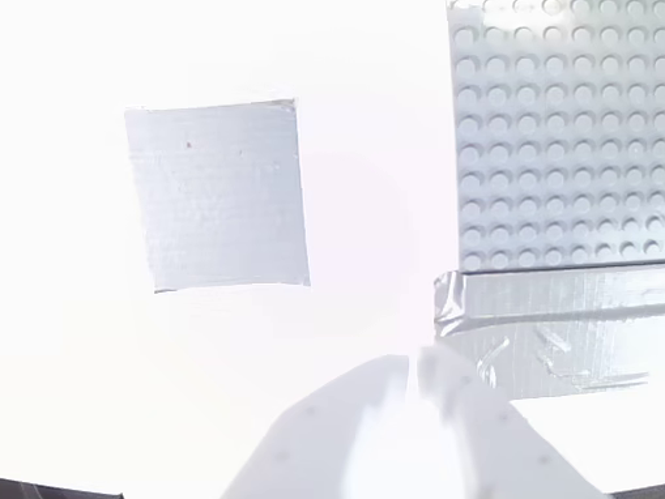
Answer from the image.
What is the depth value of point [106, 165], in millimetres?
Approximately 204 millimetres

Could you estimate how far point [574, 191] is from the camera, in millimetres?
Approximately 193 millimetres

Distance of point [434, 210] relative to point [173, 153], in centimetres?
Approximately 7.6 centimetres

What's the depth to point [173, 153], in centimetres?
Approximately 20.1 centimetres

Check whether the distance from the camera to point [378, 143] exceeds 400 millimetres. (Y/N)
N

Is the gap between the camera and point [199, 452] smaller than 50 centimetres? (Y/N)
Y

